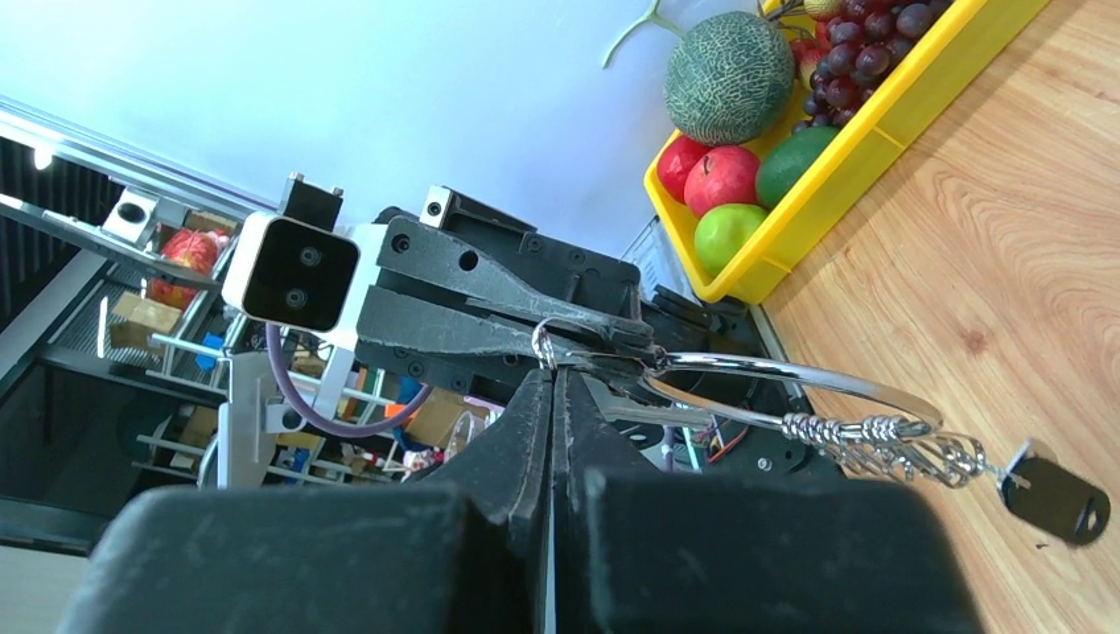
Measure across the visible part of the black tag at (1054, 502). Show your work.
Real span ≈ 3.2 cm
Edge pixels: (1040, 529), (1071, 473)
Span in the image = √((1071 - 1040)² + (529 - 473)²) = 64 px
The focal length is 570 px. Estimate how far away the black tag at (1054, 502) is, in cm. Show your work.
Distance = focal length · real span / span in the image = 570 · 3.2 / 64 = 28.5 cm
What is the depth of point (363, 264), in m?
0.244
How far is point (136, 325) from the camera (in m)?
3.922
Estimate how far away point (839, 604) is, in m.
0.030
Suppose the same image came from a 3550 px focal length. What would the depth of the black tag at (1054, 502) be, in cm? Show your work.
Distance = focal length · real span / span in the image = 3550 · 3.2 / 64 = 177.5 cm
